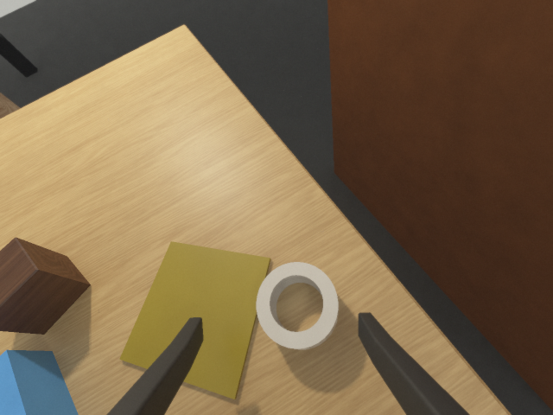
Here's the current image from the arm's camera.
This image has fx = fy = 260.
Using depth, how far is the cube at (35, 287) from the tile at (210, 297)? About 11.9cm
Using depth, how far is the point at (64, 270) from the point at (493, 48)? About 48.2cm
Using depth, how far is the point at (258, 264) from the point at (223, 14)? About 215.9cm
Using depth, how far is the point at (391, 205) from the point at (328, 225)? About 58.7cm
